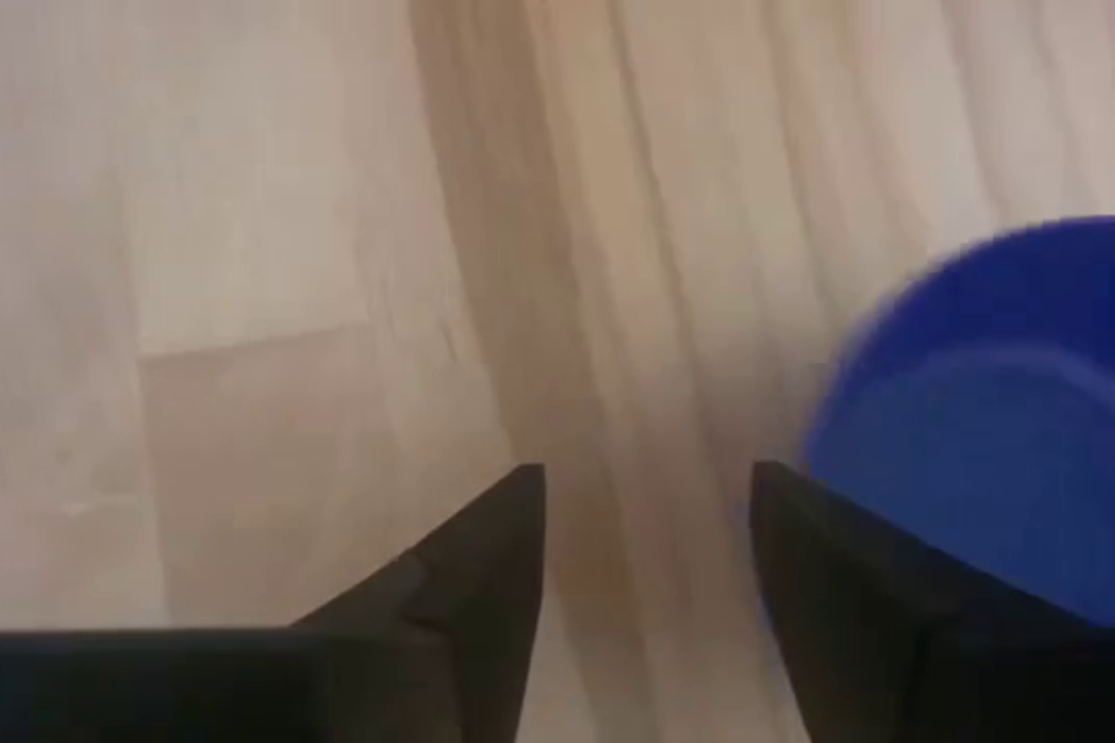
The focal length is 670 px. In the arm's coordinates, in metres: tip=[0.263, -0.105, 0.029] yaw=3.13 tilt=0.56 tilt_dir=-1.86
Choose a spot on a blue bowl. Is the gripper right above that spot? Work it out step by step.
Blue bowl: pixel (1035, 426)
Where the gripper would land: (605, 492)
Gap right in the picture ≈ 0.088 m
Gap up in the picture ≈ 0.014 m
Picture right, in the arm's axes = (cos(yaw), sin(yaw)) = (cos(3.13), sin(3.13)) = (-1.000, 0.012)
Picture up, in the arm's axes = (-sin(yaw), cos(yaw)) = (-0.012, -1.000)
Move = gap right × picture right + gap up × picture up = 0.088 × (-1.000, 0.012) + 0.014 × (-0.012, -1.000) = (-0.088, -0.013) m
New position = tip + move = (0.263, -0.105) + (-0.088, -0.013) = (0.175, -0.118) m
Distance to move = √((-0.088)² + (-0.013)²) = 0.089 m
Lined up (within 0.02 m)? 0.089 ≥ 0.02, so no
